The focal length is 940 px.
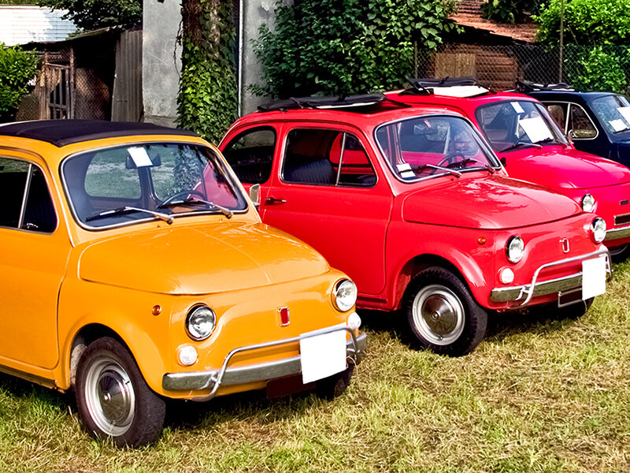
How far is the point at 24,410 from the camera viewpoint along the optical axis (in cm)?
556

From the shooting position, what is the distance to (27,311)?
525cm

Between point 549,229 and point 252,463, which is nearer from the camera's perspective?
point 252,463

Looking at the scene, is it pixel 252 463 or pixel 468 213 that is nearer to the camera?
pixel 252 463

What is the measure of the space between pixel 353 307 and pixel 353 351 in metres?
0.25

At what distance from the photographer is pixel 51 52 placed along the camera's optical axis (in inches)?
925

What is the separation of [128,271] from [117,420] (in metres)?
0.79

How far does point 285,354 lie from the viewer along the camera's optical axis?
16.3 feet

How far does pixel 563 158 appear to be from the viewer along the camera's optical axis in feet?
28.9

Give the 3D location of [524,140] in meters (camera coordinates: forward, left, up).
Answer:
(8.97, -2.01, 0.92)

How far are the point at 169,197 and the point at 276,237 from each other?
72cm

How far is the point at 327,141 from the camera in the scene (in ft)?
24.2

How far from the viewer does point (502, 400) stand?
18.7 feet

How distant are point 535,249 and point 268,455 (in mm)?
2550

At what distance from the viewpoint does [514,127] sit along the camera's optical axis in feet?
29.5

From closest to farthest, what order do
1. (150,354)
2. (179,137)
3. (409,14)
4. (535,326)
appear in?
(150,354) → (179,137) → (535,326) → (409,14)

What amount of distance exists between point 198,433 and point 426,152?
315 cm

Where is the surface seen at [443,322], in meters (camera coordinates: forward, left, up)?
(6.62, -0.91, -0.61)

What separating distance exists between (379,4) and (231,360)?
11.6 meters

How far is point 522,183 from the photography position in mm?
7312

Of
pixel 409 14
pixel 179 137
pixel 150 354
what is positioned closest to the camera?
pixel 150 354

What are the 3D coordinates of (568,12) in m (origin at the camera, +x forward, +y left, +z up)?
(17.44, -4.71, 4.17)
